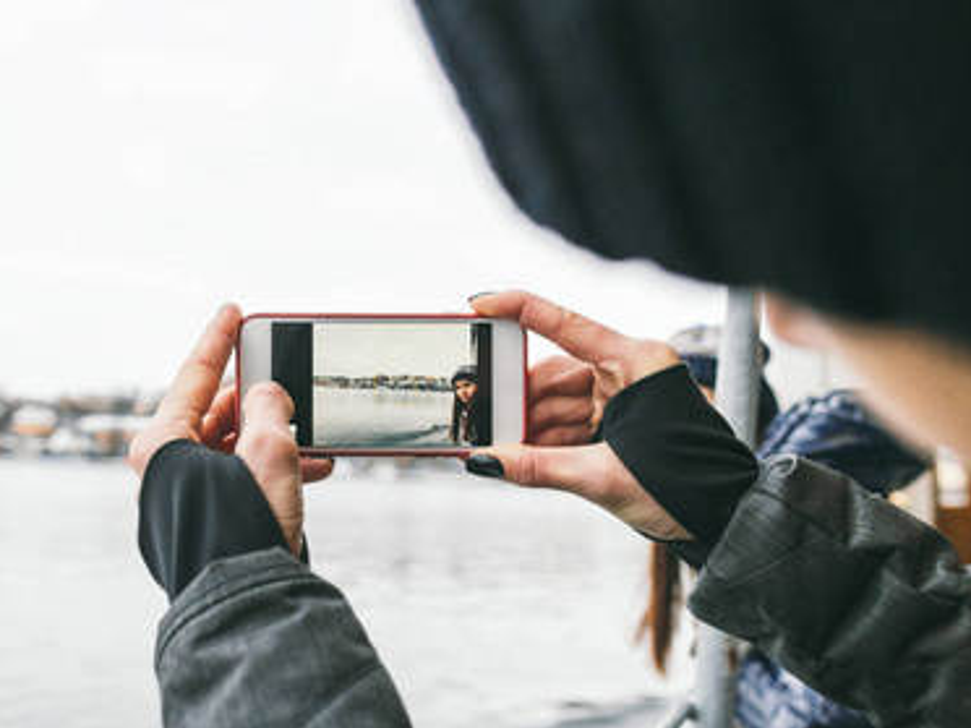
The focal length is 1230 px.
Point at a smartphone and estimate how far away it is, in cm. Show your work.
Position in the image: (392, 379)
Endpoints: (238, 366), (525, 392)
Size in the image = √((525 - 238)² + (392 - 366)²) = 288 px
True size ≈ 13.8 cm
Distance = focal length · true size / size in the image = 1230 · 13.8 / 288 = 58.9 cm
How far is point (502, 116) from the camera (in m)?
0.404
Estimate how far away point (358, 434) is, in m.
0.574
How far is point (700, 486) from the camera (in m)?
0.501
